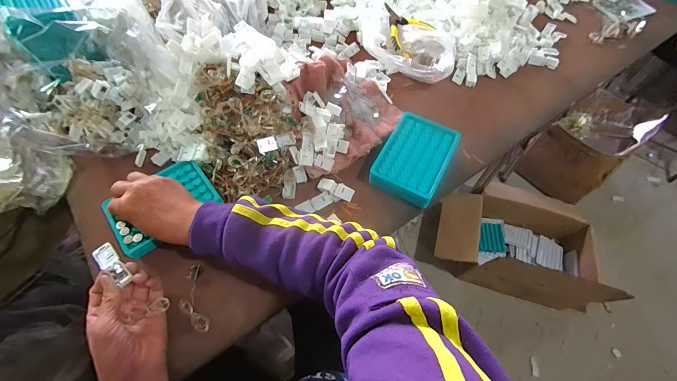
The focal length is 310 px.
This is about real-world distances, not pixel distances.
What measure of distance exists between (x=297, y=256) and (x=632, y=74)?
7.316 ft

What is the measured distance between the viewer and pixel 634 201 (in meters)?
1.345

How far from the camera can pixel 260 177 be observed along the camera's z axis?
46.3 cm

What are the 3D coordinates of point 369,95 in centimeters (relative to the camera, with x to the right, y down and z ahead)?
(5.6, -17.3, 57.1)

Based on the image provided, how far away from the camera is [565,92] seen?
0.617 m

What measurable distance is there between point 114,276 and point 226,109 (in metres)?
0.256

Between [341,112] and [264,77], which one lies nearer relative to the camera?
[264,77]

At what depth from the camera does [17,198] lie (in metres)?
0.411

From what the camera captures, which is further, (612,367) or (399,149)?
(612,367)

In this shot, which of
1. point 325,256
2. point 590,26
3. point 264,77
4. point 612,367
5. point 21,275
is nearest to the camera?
point 325,256

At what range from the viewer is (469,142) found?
21.51 inches

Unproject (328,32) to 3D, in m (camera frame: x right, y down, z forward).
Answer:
(-0.020, -0.336, 0.666)

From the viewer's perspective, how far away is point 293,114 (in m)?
0.489

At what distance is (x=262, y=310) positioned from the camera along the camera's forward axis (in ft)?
1.277

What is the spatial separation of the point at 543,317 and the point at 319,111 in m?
1.116

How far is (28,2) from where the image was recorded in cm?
56.6

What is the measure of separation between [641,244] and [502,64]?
44.95 inches

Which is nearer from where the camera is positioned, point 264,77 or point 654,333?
point 264,77

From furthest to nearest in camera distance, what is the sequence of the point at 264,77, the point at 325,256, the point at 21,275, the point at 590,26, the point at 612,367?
the point at 612,367, the point at 590,26, the point at 21,275, the point at 264,77, the point at 325,256

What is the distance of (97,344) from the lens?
0.305 m

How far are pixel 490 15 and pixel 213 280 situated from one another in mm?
771

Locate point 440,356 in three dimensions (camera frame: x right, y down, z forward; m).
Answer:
(0.059, 0.096, 0.182)

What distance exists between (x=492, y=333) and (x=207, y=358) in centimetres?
106.0
